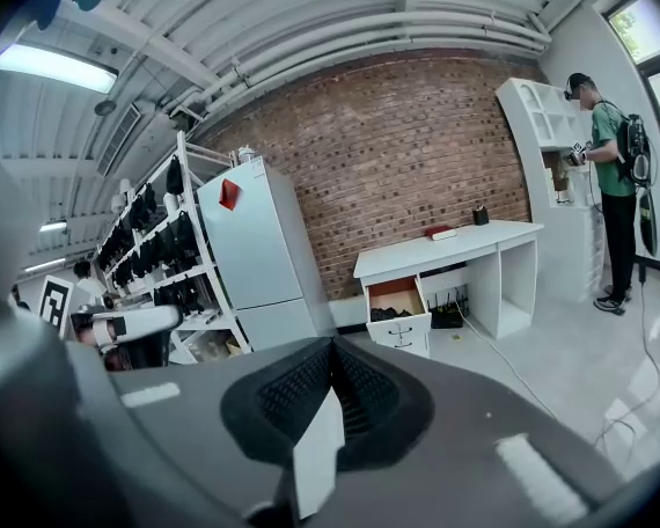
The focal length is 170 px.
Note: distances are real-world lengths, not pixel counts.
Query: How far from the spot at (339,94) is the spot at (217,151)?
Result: Roughly 139.3 centimeters.
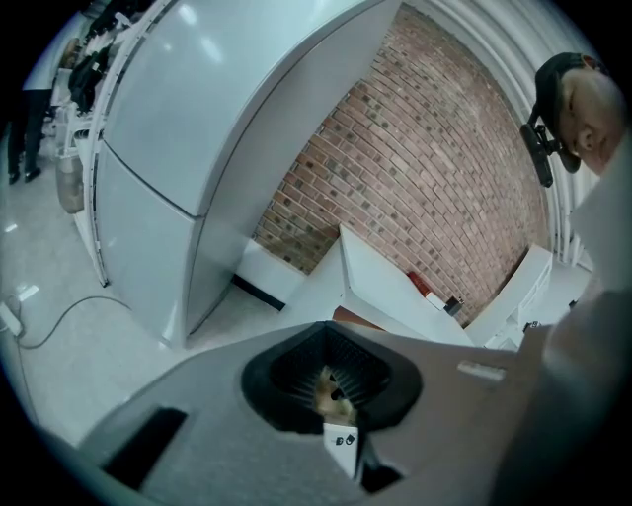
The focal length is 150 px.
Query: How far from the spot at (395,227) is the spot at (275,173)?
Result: Roughly 71.3 centimeters.
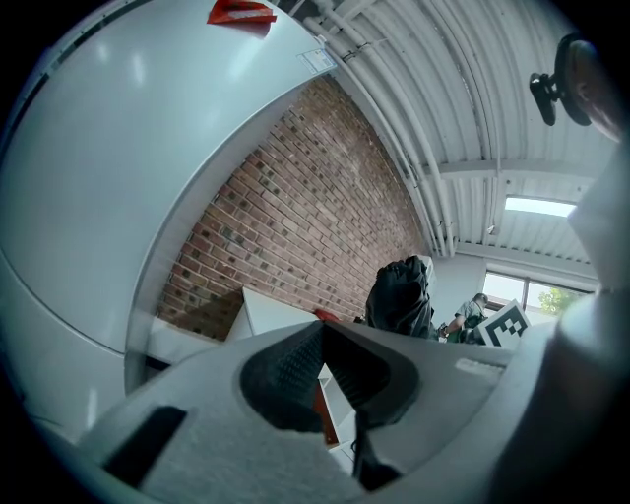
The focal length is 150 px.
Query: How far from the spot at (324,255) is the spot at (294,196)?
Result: Roughly 48.0 centimeters.
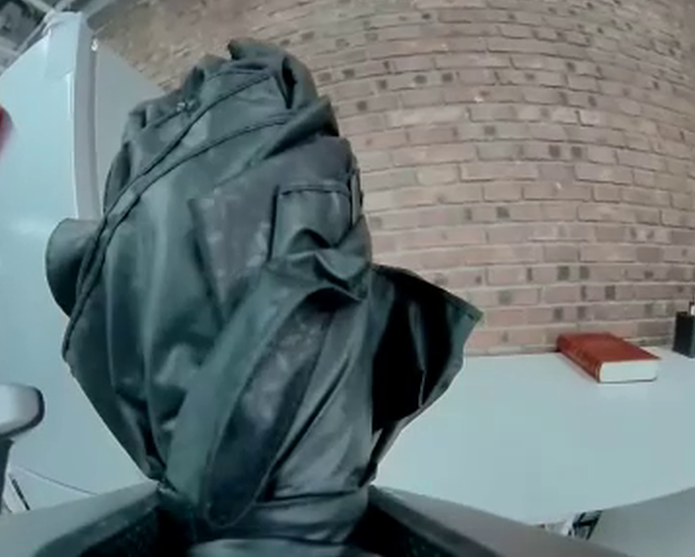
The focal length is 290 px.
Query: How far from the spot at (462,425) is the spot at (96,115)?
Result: Roughly 82.4 centimeters.
